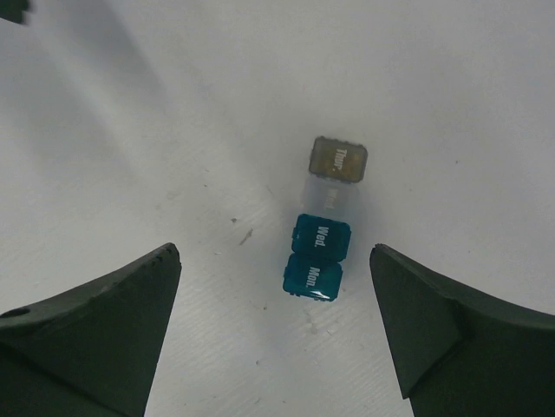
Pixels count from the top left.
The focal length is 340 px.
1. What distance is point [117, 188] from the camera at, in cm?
26.7 centimeters
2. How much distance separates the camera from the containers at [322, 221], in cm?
24.1 centimeters
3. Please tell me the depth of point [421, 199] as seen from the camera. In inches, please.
10.3 inches
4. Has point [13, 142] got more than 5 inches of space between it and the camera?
yes
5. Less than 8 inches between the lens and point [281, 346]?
no
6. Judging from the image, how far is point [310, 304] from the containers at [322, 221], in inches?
2.7 inches
